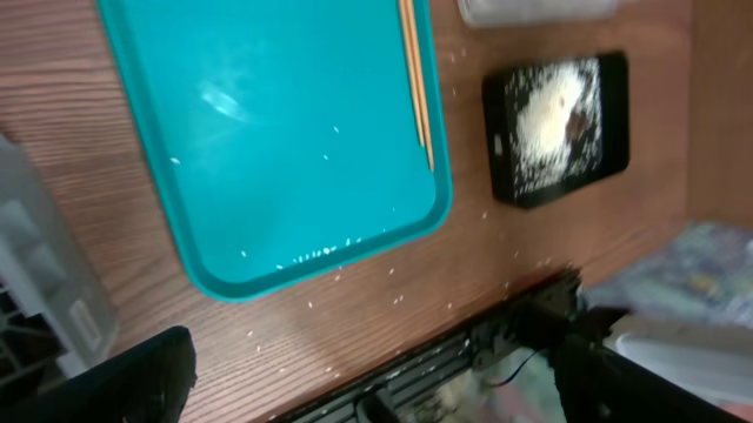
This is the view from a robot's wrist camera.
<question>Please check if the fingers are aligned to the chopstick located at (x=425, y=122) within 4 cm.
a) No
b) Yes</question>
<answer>a</answer>
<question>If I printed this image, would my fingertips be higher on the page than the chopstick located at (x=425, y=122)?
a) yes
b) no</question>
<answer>b</answer>
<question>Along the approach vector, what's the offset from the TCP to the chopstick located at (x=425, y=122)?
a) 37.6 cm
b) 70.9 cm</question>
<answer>a</answer>
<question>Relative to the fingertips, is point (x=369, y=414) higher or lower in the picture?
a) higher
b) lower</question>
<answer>b</answer>
